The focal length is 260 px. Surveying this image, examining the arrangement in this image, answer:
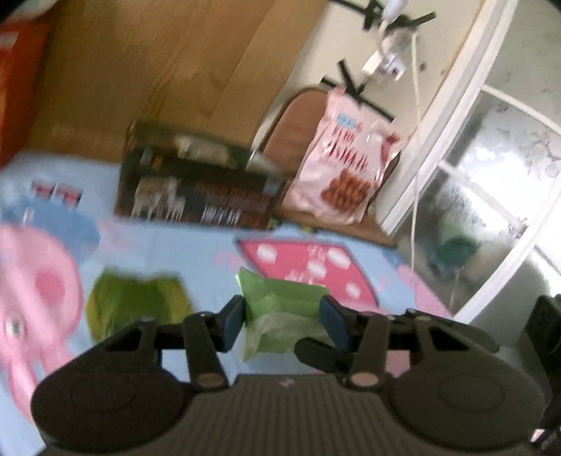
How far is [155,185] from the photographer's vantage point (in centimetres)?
23.8

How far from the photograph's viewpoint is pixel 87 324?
135 mm

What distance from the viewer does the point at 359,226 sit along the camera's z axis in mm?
555

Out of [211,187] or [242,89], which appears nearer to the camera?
[211,187]

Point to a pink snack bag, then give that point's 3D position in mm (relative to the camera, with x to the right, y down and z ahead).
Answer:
(345,165), at (104, -133, 440)

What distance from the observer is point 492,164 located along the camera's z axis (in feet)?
1.578

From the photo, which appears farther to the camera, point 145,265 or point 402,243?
point 402,243

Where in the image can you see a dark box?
(200, 196)

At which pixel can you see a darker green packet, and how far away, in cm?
[137, 302], 16.7 cm

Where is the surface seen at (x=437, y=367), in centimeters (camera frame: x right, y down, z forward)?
(4.2, 3.6, 5.9)

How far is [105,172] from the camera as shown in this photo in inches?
11.52

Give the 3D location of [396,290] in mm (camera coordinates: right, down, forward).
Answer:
(179, 81, 397)

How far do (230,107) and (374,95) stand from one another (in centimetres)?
31.9

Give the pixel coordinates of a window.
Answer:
[491, 196]

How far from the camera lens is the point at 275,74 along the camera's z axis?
0.370 m

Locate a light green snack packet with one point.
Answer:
(281, 312)

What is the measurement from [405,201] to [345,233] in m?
0.313

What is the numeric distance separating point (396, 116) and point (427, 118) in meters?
0.117

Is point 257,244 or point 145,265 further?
point 257,244

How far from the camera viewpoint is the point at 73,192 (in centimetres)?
22.5

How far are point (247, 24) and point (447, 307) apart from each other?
72.8cm

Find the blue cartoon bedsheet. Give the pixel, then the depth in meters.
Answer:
(182, 246), 0.255 meters

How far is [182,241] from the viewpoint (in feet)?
0.857
